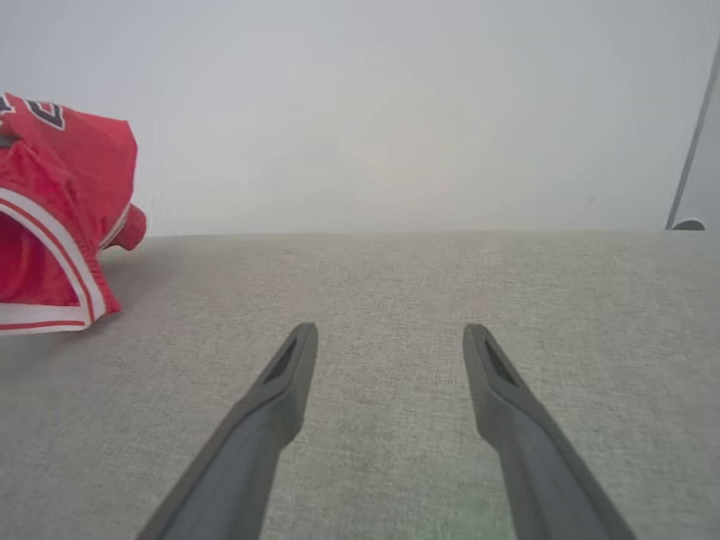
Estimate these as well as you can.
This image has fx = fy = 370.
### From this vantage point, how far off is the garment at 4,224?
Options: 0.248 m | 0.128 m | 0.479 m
0.248 m

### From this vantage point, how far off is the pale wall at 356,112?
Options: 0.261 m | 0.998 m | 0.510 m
0.510 m

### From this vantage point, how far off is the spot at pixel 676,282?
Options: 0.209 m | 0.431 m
0.209 m

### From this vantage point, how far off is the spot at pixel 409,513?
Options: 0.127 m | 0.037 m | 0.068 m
0.127 m

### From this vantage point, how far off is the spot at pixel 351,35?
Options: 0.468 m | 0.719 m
0.468 m

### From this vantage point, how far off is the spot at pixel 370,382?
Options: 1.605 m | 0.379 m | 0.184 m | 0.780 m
0.184 m

